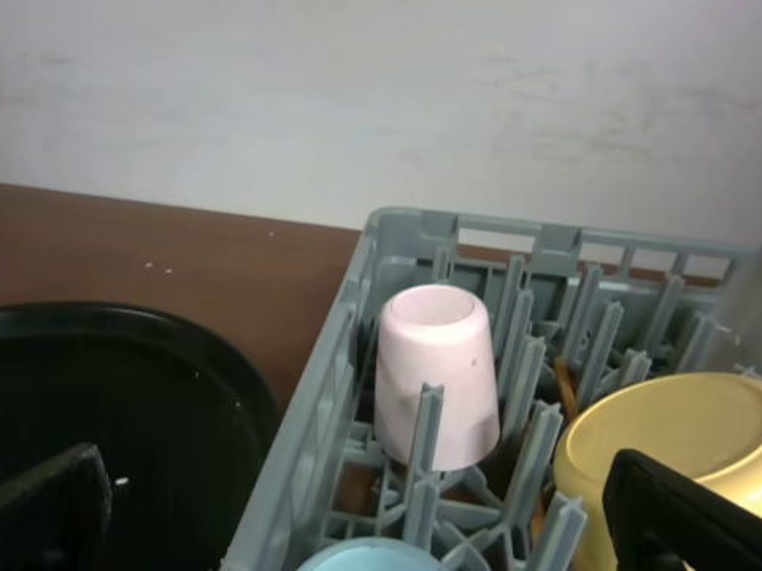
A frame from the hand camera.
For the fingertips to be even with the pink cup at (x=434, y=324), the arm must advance 6.3 inches.
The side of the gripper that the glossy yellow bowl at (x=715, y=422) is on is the right.
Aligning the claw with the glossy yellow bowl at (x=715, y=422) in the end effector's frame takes 5.7 inches to the right and 2.5 inches down.
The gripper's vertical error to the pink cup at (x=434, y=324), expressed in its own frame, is 2.2 inches down.
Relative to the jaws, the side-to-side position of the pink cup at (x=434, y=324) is 1.7 inches to the right.
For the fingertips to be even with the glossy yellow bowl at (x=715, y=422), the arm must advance 3.5 inches.
